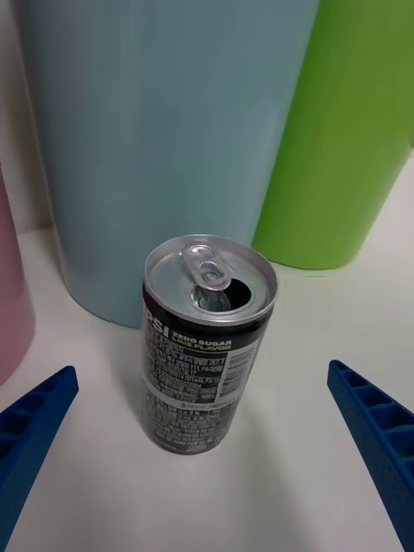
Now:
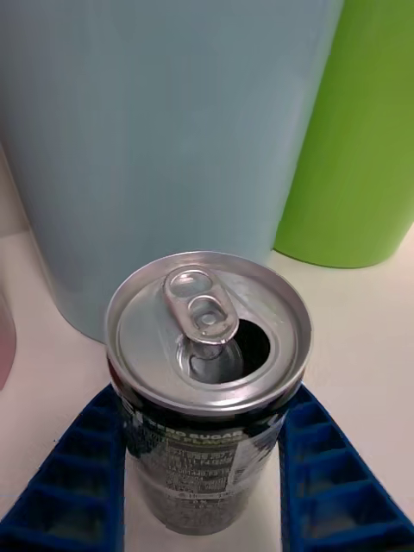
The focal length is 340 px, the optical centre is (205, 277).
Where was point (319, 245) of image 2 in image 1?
[289, 249]
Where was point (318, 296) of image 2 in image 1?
[287, 290]
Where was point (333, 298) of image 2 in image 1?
[299, 292]
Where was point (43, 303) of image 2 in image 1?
[58, 290]
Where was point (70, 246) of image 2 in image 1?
[93, 238]
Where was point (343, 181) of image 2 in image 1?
[306, 196]
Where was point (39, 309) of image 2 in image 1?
[55, 294]
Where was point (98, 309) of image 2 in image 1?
[110, 291]
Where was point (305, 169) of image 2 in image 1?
[276, 186]
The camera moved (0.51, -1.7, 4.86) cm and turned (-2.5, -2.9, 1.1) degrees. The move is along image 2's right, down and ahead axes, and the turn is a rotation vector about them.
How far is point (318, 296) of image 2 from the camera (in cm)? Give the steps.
Match in image 1: (287, 290)
Lens distortion: small
Corrected for the turn = (287, 290) rotated by (2.5, 2.9, -1.1) degrees = (305, 273)
Disparity in y = 273 - 296 = -23 px
Pixels from centre = 273 - 277 = -4 px
Depth = (focal length × move down - pixels from centre × move ahead) / disparity = (340 × (-1.7) - (-4) × 4.86) / (-23) = (-578 - (-19.44)) / (-23) = -558.56 / (-23) = 24.3 cm
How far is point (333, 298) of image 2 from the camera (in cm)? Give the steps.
Match in image 1: (299, 292)
Lens distortion: small
Corrected for the turn = (299, 292) rotated by (2.5, 2.9, -1.1) degrees = (318, 275)
Disparity in y = 275 - 298 = -23 px
Pixels from centre = 275 - 277 = -2 px
Depth = (focal length × move down - pixels from centre × move ahead) / disparity = (340 × (-1.7) - (-2) × 4.86) / (-23) = (-578 - (-9.72)) / (-23) = -568.28 / (-23) = 24.7 cm
